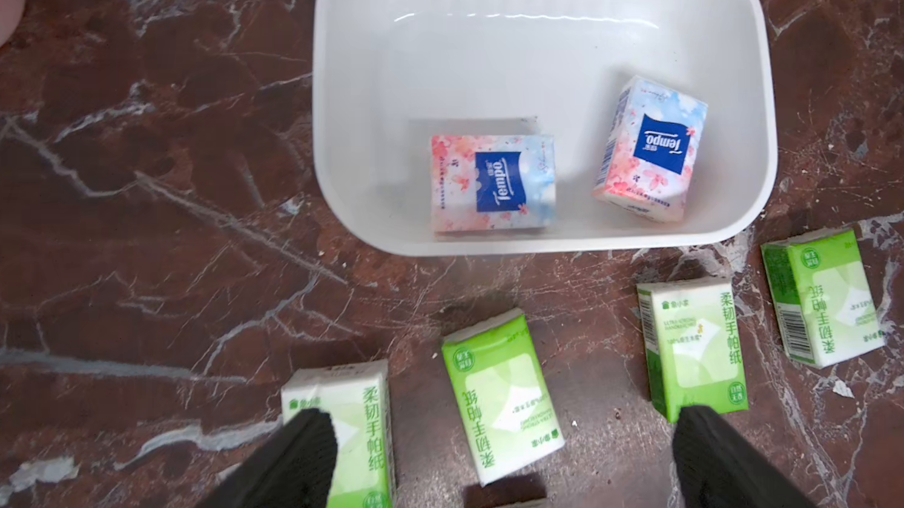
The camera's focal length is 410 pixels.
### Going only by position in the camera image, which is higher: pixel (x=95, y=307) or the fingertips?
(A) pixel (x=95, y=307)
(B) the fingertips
A

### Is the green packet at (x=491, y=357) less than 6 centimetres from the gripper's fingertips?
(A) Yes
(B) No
B

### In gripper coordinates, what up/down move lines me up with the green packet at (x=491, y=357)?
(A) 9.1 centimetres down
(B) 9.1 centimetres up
A

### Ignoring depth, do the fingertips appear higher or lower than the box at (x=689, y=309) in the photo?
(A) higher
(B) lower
B

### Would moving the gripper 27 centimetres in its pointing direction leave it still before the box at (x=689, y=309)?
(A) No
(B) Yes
A

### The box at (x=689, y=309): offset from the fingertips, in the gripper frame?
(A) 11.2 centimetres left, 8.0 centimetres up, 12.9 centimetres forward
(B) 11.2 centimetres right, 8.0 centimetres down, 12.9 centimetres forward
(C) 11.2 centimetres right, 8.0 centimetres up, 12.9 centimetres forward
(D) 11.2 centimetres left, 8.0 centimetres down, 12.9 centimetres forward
B

